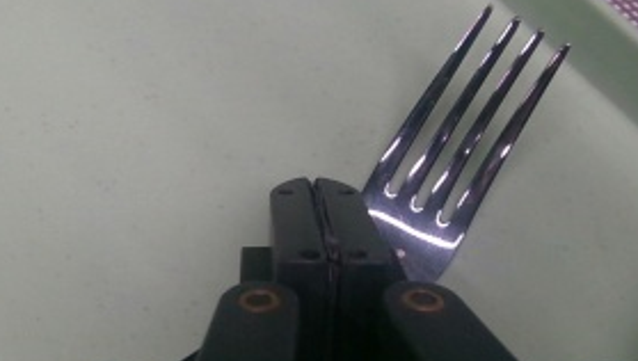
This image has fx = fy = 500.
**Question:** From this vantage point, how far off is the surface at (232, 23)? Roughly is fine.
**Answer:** 121 mm

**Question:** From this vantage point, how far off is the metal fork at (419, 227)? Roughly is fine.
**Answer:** 103 mm

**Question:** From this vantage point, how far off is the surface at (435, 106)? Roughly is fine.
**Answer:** 122 mm

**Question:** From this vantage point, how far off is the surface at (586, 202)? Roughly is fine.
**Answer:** 120 mm

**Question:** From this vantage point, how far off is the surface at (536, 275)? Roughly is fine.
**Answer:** 116 mm

